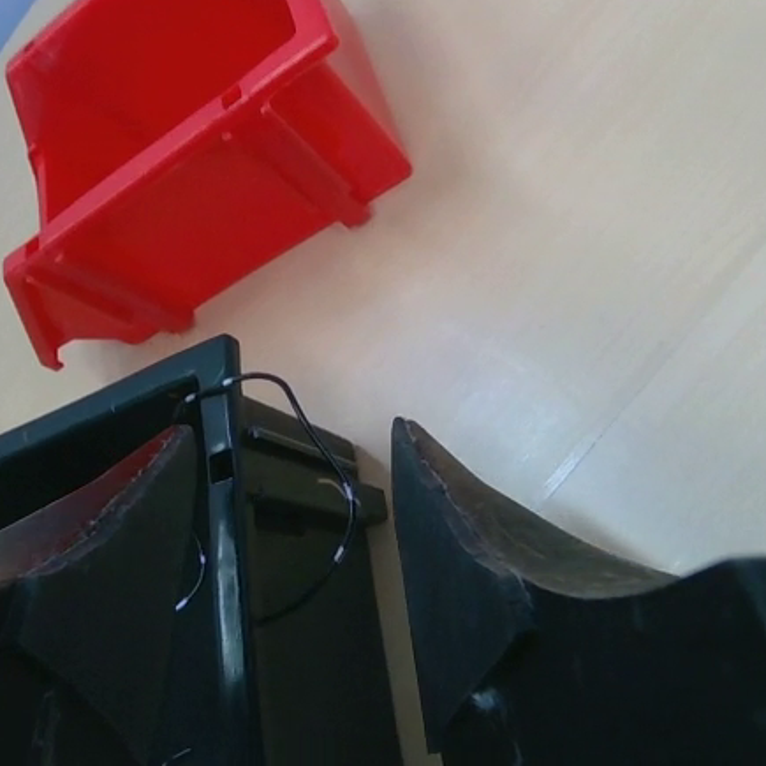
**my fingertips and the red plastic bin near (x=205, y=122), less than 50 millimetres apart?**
no

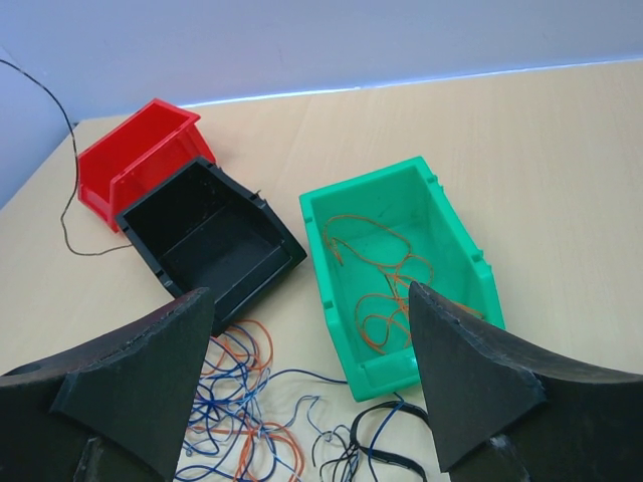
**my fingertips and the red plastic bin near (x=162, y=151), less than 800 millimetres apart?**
yes

